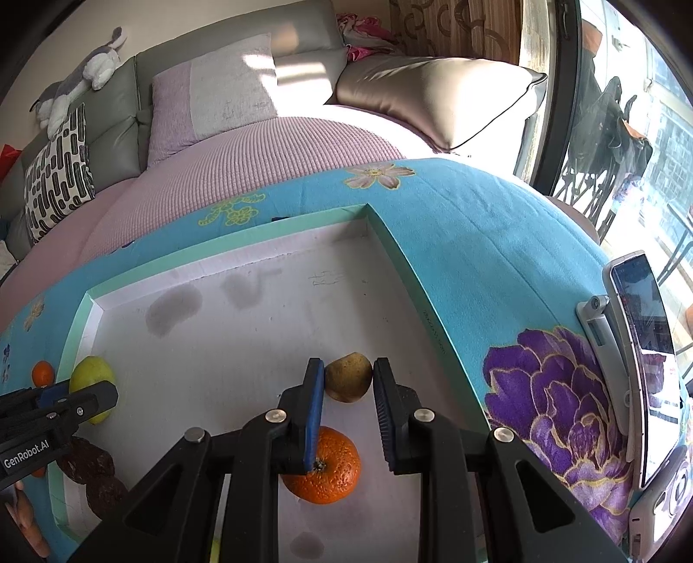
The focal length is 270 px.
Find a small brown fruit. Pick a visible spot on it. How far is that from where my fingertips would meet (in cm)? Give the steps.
Where the fingertips would meet: at (347, 371), depth ≈ 12.9 cm
Small brown fruit: at (349, 379), depth ≈ 12.0 cm
Ahead = object depth − fingertip depth = 12.0 − 12.9 = -0.9 cm
Right of the fingertips ≈ 0.1 cm
Down from the fingertips ≈ 0.2 cm
Distance = √(ahead² + right² + down²) = √((-0.9)² + 0.1² + 0.2²) = 0.9 cm
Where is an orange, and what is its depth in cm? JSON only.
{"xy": [329, 468], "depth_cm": 9.0}
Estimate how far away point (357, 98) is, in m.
0.565
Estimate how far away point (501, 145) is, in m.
0.371
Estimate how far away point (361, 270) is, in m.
0.192
